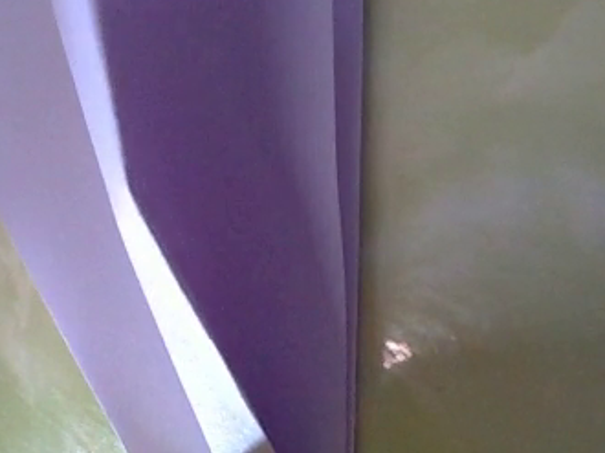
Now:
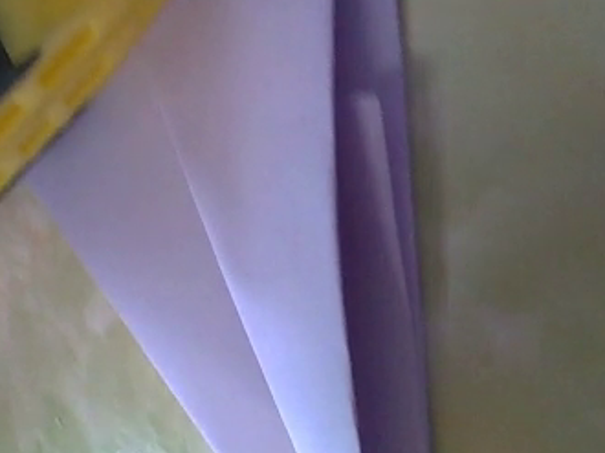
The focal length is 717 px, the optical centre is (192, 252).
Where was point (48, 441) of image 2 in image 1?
out of view
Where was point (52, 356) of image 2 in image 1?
out of view
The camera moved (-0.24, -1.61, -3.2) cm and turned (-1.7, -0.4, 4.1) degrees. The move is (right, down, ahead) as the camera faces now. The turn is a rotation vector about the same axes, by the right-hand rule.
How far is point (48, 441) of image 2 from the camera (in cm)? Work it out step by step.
In image 1: out of view, so can't triangulate
Estimated depth ≈ 17.4 cm
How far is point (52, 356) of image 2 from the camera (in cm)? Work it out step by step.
In image 1: out of view, so can't triangulate
Estimated depth ≈ 16.2 cm
